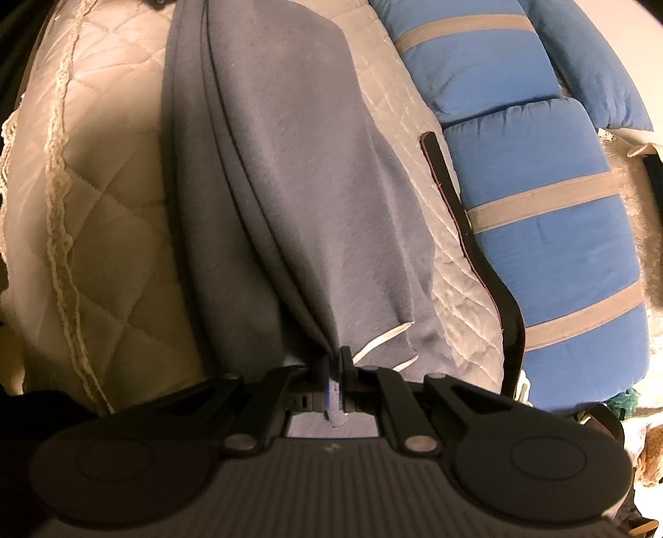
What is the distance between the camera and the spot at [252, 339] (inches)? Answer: 5.1 inches
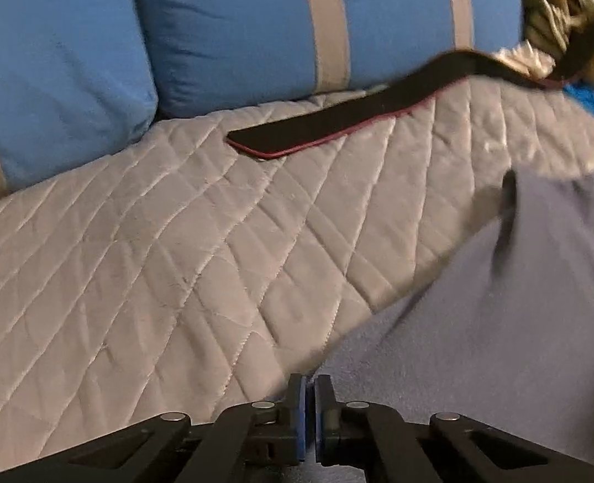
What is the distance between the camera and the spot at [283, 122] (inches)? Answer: 15.5 inches
